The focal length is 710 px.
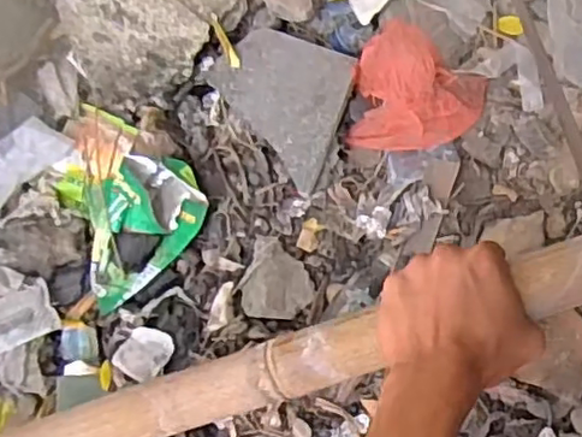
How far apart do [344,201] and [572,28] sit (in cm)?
24.8

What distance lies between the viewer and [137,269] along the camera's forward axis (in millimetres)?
718

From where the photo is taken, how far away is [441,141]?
0.600 metres

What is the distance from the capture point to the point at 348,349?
1.627 feet

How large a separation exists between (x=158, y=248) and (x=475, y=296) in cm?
35.6

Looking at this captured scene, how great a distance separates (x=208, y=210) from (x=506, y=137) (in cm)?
28.3

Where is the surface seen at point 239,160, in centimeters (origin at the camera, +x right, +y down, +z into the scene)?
(-4.4, -5.4, 69.5)

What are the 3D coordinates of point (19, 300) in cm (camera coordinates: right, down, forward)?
(-24.7, 7.8, 71.8)

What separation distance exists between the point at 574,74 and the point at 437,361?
0.292 m

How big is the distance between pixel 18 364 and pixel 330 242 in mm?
312

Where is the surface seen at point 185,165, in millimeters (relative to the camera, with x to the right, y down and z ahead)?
(-95, -50, 704)

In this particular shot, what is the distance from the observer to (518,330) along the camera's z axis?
1.476ft

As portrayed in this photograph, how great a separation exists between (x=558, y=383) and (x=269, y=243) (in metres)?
0.281

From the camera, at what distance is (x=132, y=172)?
0.716 meters

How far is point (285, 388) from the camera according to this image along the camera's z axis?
518 mm

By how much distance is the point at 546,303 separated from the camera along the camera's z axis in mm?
456

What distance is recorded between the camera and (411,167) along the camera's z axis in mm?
620

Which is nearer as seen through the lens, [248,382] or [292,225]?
[248,382]

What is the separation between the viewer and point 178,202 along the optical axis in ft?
2.298
